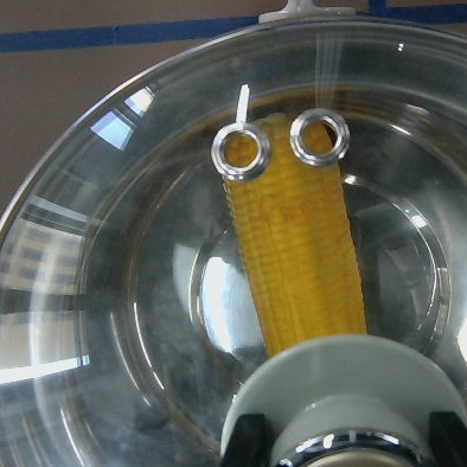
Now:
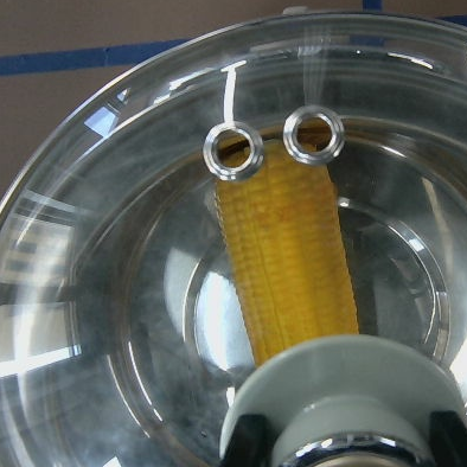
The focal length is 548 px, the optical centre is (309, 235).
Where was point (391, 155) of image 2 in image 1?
[397, 133]
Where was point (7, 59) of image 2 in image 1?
[17, 36]
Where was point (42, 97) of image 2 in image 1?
[50, 75]
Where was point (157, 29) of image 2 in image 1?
[165, 9]
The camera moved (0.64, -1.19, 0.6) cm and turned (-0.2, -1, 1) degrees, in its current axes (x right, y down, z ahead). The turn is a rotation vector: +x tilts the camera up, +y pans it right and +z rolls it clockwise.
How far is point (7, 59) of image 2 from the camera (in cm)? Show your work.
Same point in image 1: (17, 36)
Lens distortion: small
Without the rotation = (17, 36) rotated by (0.2, 1, -1) degrees = (25, 41)
Parallax in x = 25 − 7 = 18 px
Pixels from centre = 25 − 309 = -284 px
Depth = (focal length × move right − pixels from centre × move ahead) / parallax = (548 × 0.64 − (-284) × 0.6) / 18 = (350.72 − (-170.4)) / 18 = 521.12 / 18 = 29.0 cm
